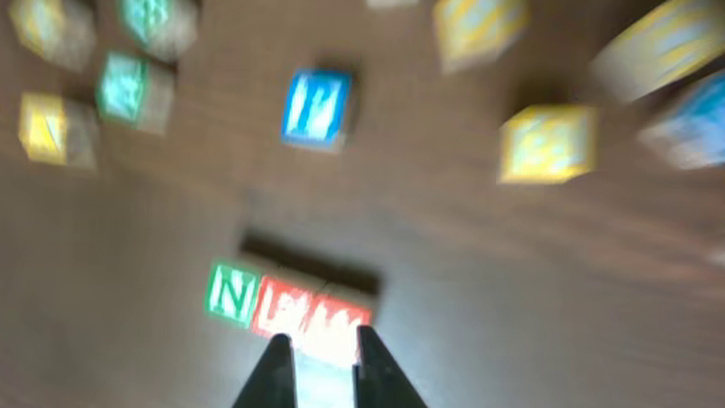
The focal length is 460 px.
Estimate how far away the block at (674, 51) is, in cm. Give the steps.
Actual size ≈ 3.2 cm
Endpoints: (650, 13), (689, 74)
Size in pixels = √((689 - 650)² + (74 - 13)²) = 72 px
Depth = focal length · actual size / size in pixels = 460 · 3.2 / 72 = 20.4 cm
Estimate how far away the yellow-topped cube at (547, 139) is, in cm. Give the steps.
Actual size ≈ 3.6 cm
Endpoints: (547, 106), (547, 182)
Size in pixels = 182 - 106 = 76 px
Depth = focal length · actual size / size in pixels = 460 · 3.6 / 76 = 21.8 cm
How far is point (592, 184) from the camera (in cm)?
23.5
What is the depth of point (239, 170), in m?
0.287
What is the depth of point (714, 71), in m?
0.221
